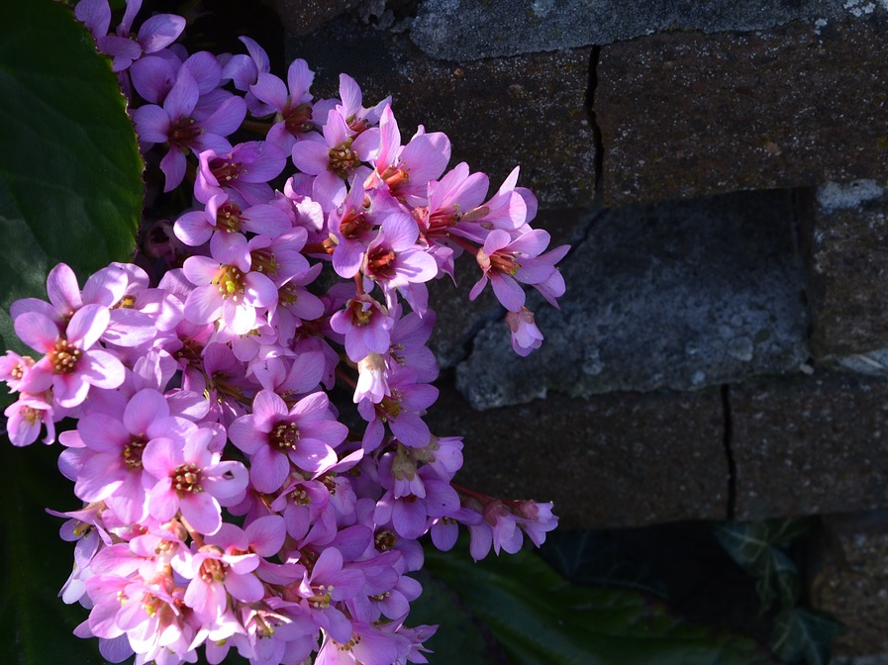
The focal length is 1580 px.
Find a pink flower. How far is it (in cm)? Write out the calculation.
Position in the image: (188, 123)
Endpoints: (146, 142), (238, 96)
Apparent span = sqrt((238 - 146)^2 + (142 - 96)^2) = 103 px
Actual span ≈ 2.3 cm
Distance from the camera = focal length * actual span / apparent span = 1580 * 2.3 / 103 = 35.3 cm
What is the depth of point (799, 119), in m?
0.410
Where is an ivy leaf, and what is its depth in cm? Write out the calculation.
Position in the image: (766, 556)
Endpoints: (747, 522), (794, 604)
Apparent span = sqrt((794 - 747)^2 + (604 - 522)^2) = 95 px
Actual span ≈ 3.1 cm
Distance from the camera = focal length * actual span / apparent span = 1580 * 3.1 / 95 = 51.6 cm
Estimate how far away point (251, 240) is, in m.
0.336
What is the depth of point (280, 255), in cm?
33.7
